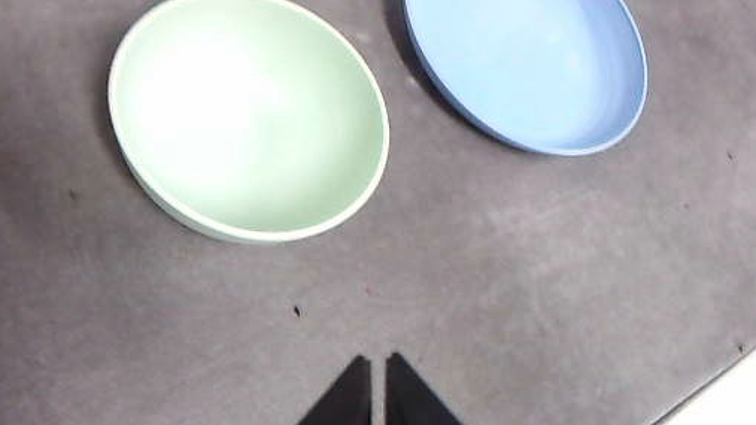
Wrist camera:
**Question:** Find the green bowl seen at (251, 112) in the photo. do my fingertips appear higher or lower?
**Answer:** lower

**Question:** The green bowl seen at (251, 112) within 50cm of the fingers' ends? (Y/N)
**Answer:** Y

